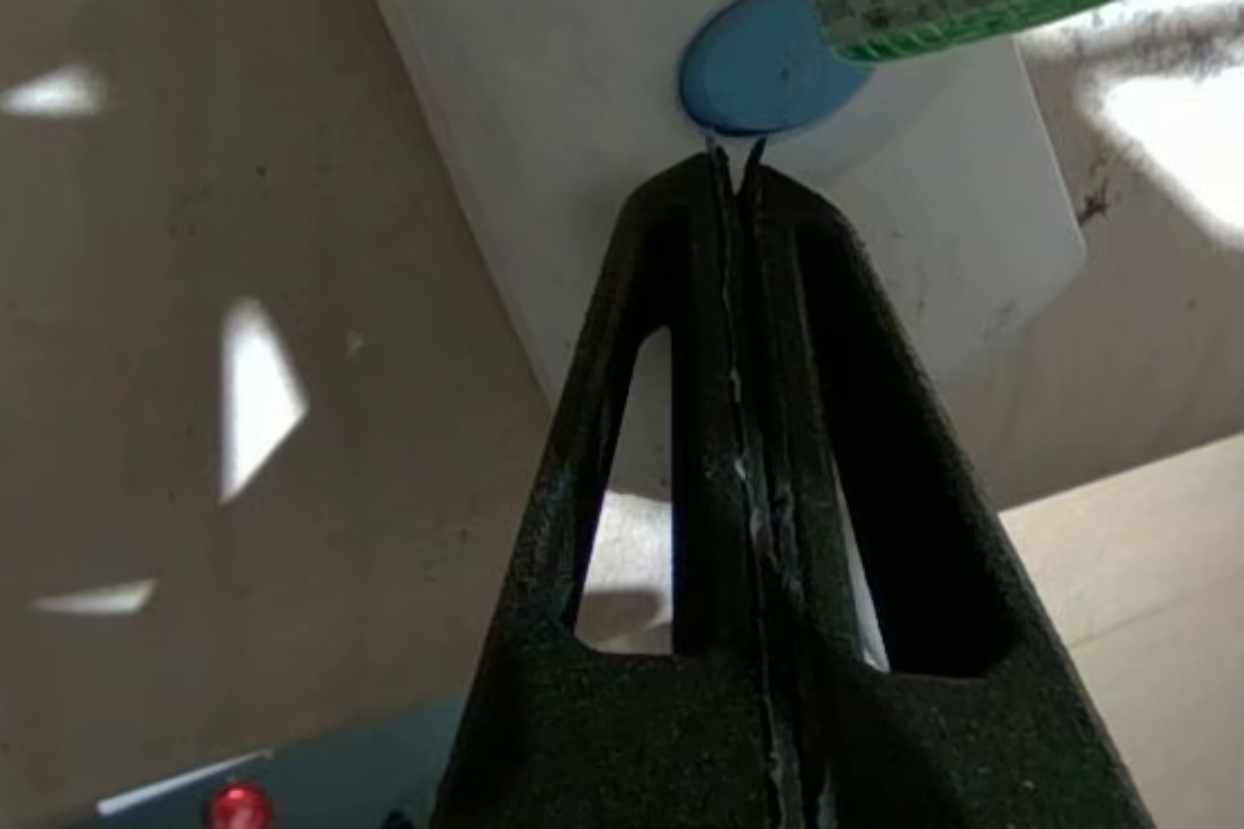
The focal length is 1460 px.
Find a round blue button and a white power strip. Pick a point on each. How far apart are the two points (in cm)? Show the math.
Round blue button: pixel (762, 75), depth ≈ 14.1 cm
White power strip: pixel (542, 30), depth ≈ 13.7 cm
Gap across the image ≈ 2.2 cm
Depth gap = 14.1 − 13.7 = 0.4 cm
Straight-line distance = √(gap across the image² + depth gap²) = √(2.2² + 0.4²) = 2.2 cm
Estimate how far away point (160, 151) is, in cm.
12.9
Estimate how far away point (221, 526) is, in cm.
13.4
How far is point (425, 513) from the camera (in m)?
0.141
